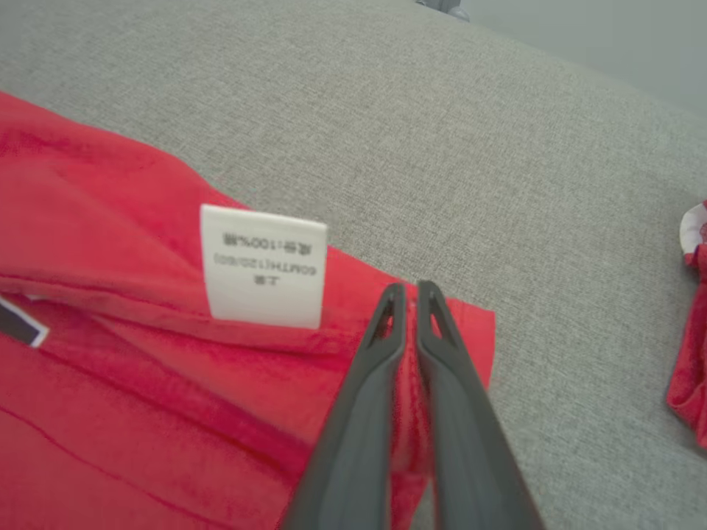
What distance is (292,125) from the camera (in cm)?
18.9

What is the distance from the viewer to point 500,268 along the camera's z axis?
0.504 ft

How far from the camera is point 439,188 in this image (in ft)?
0.568

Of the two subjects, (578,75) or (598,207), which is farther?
(578,75)

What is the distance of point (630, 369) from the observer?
13.4cm

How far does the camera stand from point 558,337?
0.459ft

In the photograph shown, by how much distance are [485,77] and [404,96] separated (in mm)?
61

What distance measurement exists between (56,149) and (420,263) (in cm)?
16.1

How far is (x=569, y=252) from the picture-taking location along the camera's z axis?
6.24 inches

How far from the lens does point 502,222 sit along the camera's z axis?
0.541 ft

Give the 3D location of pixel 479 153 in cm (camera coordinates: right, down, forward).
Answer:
(6.6, -5.9, 18.5)

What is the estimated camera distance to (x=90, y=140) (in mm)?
160

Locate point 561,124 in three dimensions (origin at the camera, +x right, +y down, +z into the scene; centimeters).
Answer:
(12.5, -8.5, 20.3)

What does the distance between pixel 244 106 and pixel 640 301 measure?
0.710 ft

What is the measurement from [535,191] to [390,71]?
113mm

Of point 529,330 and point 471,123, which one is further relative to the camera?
point 471,123
